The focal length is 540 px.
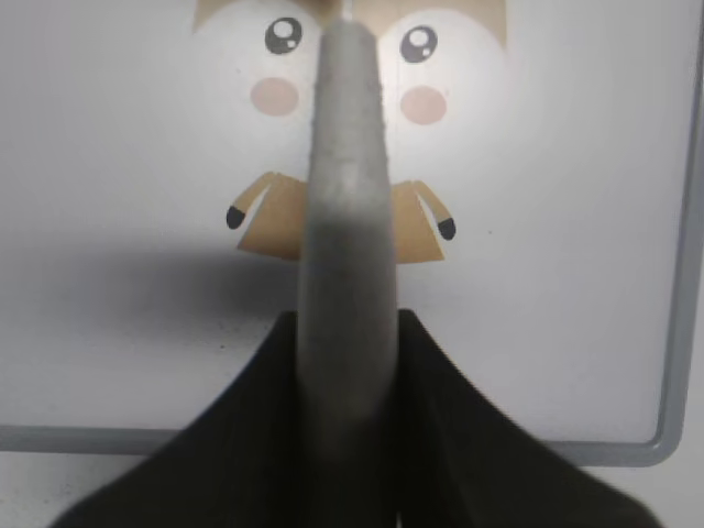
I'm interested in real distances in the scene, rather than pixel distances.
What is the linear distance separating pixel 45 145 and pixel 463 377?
13.8cm

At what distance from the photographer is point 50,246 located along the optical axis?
6.39 inches

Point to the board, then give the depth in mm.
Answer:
(572, 276), 163 mm

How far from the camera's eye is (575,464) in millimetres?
170

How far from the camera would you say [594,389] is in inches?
6.59

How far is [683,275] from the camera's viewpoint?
16.4cm

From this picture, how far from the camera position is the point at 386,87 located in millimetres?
157

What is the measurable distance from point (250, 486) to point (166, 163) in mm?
118

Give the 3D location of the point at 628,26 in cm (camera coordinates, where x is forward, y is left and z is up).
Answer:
(15.6, -7.8, 6.2)

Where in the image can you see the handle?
[347,165]

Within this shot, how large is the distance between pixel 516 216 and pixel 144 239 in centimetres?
11.1

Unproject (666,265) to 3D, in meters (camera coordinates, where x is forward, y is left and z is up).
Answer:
(0.163, -0.093, -0.007)

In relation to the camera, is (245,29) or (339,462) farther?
(245,29)

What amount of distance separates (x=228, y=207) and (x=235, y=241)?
1.0 centimetres

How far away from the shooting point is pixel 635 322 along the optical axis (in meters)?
0.165

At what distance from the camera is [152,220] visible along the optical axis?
16.1 cm

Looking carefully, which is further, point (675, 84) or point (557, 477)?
point (675, 84)

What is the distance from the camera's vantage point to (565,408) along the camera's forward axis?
16.8 cm

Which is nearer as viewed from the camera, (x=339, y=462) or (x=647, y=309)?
(x=339, y=462)
